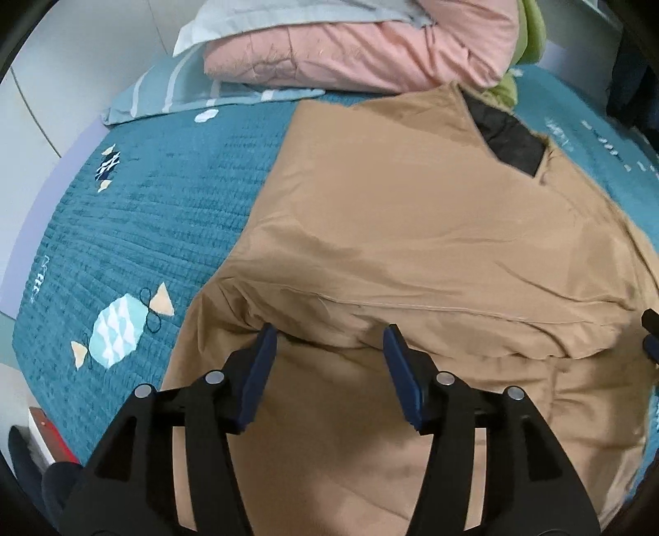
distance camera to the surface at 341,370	12.4 cm
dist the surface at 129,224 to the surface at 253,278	21.8 cm
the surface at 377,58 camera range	22.5 cm
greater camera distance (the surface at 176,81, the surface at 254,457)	the surface at 176,81
